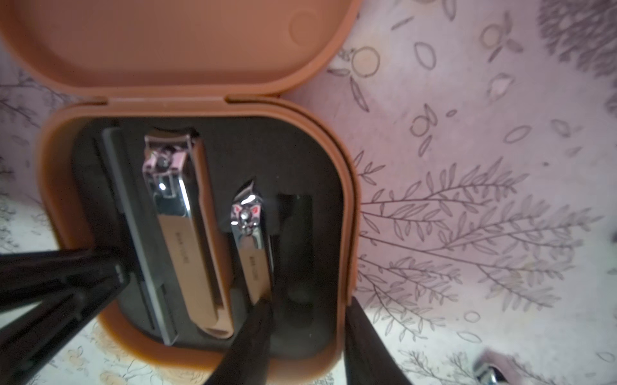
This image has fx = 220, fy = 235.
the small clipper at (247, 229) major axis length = 1.7 inches
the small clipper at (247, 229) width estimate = 0.5 inches
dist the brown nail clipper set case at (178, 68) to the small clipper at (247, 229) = 2.1 inches
